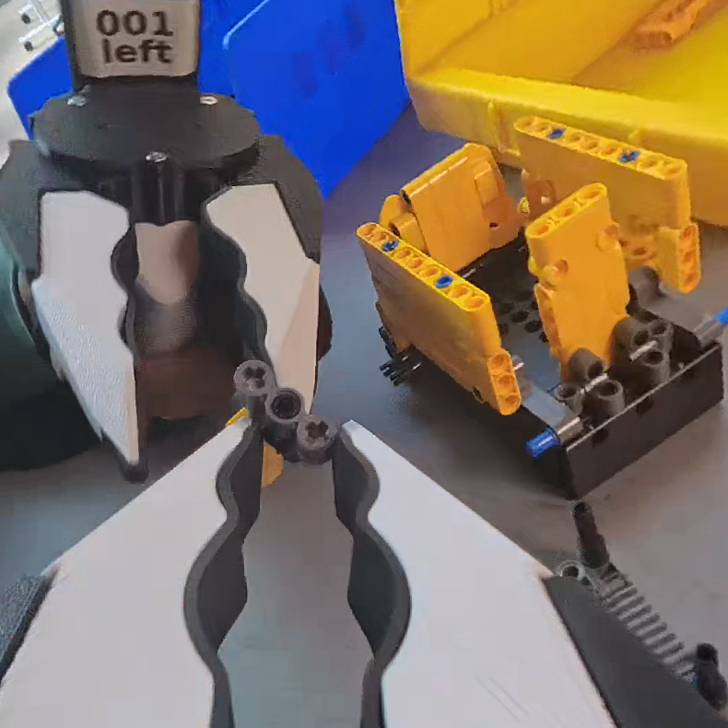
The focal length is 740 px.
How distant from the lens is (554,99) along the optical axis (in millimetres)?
318

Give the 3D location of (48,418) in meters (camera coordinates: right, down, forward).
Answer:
(-0.155, 0.029, 0.352)

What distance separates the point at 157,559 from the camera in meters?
0.092

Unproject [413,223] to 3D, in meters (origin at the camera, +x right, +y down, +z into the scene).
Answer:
(0.015, -0.045, 0.271)

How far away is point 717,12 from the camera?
42.4 cm

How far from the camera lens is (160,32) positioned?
0.261 meters

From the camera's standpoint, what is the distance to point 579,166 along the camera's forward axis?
0.816 ft

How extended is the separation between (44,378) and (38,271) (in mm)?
160

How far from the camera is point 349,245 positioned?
0.401 m

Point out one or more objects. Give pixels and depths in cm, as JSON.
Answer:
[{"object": "grey connector", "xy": [285, 415], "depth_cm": 14.6}]

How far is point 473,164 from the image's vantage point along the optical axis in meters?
0.274

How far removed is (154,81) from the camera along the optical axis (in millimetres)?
275

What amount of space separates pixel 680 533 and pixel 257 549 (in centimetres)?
14.2
